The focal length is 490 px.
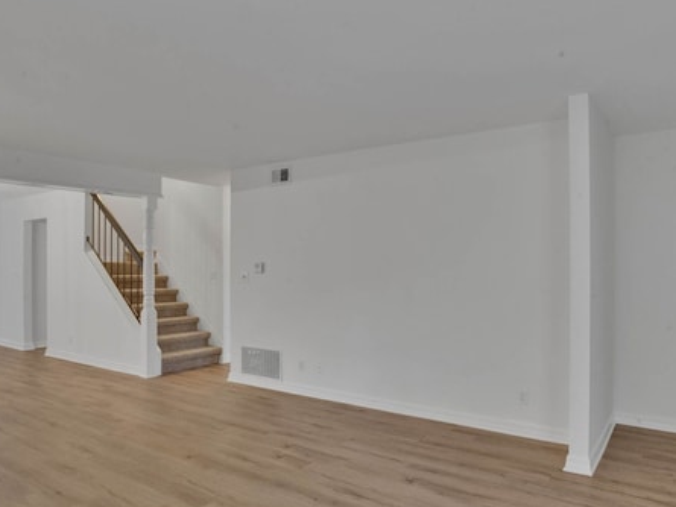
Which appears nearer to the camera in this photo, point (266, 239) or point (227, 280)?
point (266, 239)

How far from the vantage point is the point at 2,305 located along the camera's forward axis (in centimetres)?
893

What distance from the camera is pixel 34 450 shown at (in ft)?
12.4

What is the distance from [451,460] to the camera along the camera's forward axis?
340 centimetres

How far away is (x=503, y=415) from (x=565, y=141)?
7.41ft

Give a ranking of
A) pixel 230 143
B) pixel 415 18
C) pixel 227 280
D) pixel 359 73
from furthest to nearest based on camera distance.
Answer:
pixel 227 280 → pixel 230 143 → pixel 359 73 → pixel 415 18

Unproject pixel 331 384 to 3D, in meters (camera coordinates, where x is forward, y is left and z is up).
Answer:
(5.05, 0.05, -1.35)

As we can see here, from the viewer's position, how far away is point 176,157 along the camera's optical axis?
524cm

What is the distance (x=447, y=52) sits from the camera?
264cm

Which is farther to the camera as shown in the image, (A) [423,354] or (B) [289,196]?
(B) [289,196]

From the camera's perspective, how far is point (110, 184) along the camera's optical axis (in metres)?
5.87

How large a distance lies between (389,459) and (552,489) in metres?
1.09

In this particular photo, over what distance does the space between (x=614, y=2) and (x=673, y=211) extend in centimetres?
257

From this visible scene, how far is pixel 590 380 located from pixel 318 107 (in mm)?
2673

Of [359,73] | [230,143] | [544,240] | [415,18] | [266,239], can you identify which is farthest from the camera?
[266,239]

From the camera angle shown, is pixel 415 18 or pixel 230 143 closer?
pixel 415 18

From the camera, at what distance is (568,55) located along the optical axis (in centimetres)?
263

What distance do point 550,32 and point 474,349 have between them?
102 inches

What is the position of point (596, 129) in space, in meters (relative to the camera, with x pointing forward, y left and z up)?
(3.39, -1.83, 0.88)

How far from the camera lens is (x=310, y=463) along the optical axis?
3.41m

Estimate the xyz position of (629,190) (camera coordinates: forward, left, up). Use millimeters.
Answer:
(4144, -2543, 549)

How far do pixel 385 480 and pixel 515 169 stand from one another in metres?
2.59

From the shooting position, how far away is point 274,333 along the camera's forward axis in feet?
18.2
